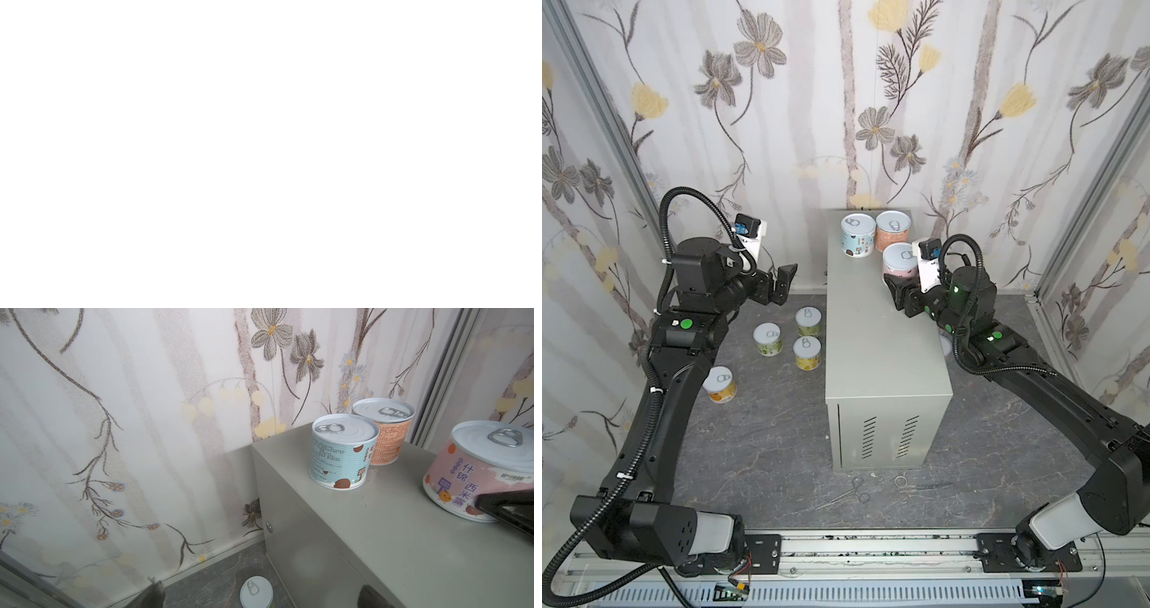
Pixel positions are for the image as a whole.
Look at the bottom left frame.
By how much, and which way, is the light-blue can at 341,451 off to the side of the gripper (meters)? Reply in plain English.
The TCP must translate sideways to align with the light-blue can at 341,451, by 0.092 m to the right.
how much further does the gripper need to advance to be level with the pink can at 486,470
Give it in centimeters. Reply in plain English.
The pink can at 486,470 lies ahead of the gripper tips, along the gripper axis, by 8.7 cm.
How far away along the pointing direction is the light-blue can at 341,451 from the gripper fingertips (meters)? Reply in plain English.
Along the tool axis, the light-blue can at 341,451 sits beyond the tool tip by 0.142 m.
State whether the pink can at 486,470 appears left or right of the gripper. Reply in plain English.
With respect to the fingers, the pink can at 486,470 is located on the right.
